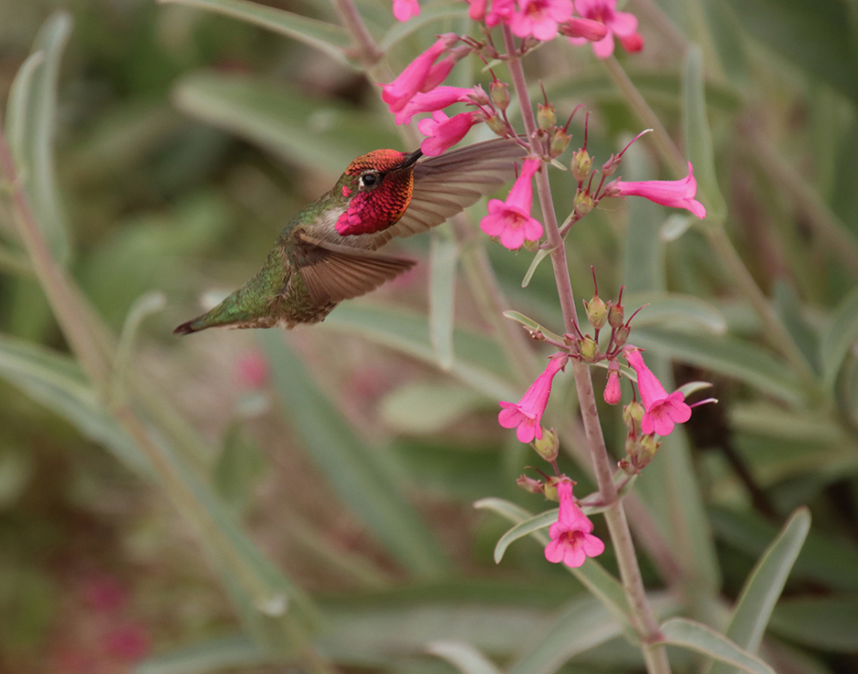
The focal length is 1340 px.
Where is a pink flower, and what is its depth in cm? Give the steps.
Pixel: (665, 192)
Endpoints: (608, 185), (703, 205)
Span in pixels = √((703 - 608)² + (205 - 185)²) = 97 px
True span ≈ 2.5 cm
Distance = focal length × true span / span in pixels = 1340 × 2.5 / 97 = 34.5 cm
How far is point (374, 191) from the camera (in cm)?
33.3
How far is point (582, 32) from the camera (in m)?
0.32
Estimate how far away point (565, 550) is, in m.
0.34
